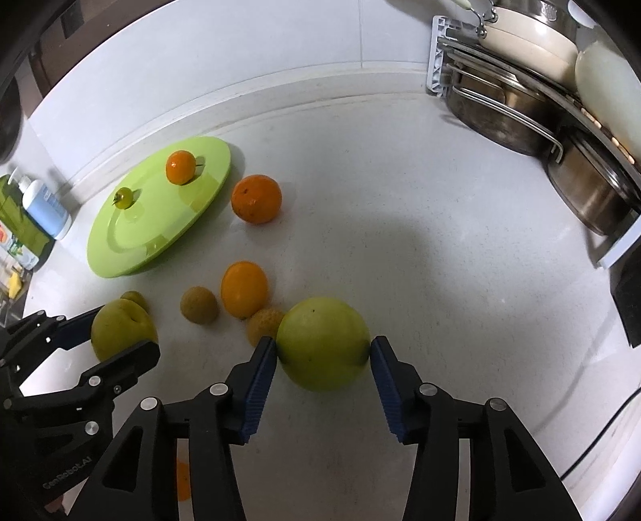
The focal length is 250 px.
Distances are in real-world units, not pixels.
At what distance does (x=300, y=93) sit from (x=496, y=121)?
0.293m

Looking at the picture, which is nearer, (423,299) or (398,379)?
(398,379)

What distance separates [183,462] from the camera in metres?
0.109

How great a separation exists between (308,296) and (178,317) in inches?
4.18

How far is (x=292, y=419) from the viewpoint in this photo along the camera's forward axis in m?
0.127

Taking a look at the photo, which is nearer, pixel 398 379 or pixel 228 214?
pixel 398 379

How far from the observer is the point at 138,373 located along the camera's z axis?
0.320 feet

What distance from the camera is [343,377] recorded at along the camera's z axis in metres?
0.108

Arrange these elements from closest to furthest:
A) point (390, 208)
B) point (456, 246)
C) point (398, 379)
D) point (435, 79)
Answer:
point (398, 379) → point (456, 246) → point (390, 208) → point (435, 79)

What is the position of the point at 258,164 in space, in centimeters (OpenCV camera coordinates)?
(-6.9, -10.8, 25.8)

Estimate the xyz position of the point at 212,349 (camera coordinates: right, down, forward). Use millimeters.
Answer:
(-76, 61, 154)

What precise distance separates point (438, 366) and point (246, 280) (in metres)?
0.133

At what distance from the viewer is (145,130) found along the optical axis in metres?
0.292

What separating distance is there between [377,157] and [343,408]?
0.236m

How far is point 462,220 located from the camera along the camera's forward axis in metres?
0.193

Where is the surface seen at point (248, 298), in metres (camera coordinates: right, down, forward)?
(-0.044, 0.023, 0.146)

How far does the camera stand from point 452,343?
0.462 feet

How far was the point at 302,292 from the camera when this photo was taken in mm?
171

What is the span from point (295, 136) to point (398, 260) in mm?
209

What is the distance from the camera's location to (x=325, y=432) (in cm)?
12.1

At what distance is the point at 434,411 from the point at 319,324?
0.064 metres

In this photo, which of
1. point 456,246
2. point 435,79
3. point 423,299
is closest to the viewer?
point 423,299

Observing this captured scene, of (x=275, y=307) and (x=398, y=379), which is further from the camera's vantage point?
(x=275, y=307)
